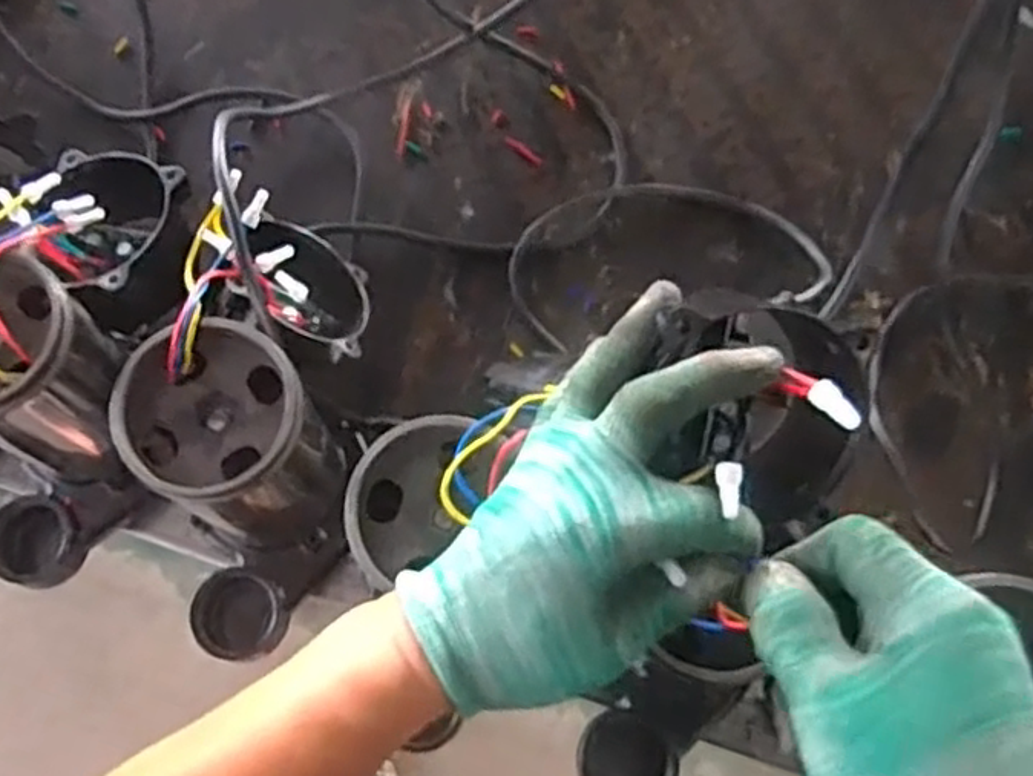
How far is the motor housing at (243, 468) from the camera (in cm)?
52.5
